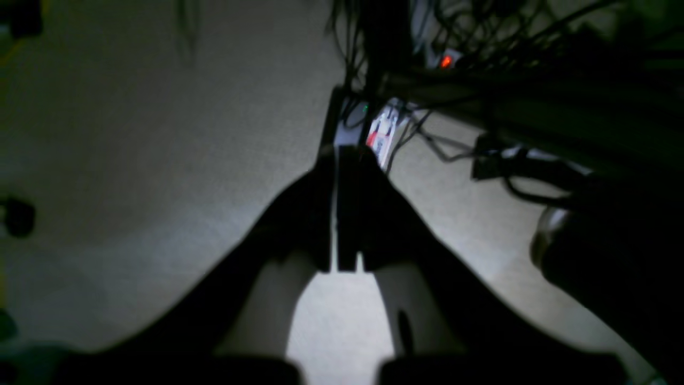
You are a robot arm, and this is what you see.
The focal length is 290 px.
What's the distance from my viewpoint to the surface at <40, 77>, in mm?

580mm

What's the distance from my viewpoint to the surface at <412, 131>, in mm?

721mm

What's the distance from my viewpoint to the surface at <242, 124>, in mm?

678mm

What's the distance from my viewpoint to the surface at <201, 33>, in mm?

596mm

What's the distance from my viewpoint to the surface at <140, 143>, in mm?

656mm

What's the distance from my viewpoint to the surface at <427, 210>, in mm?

824mm

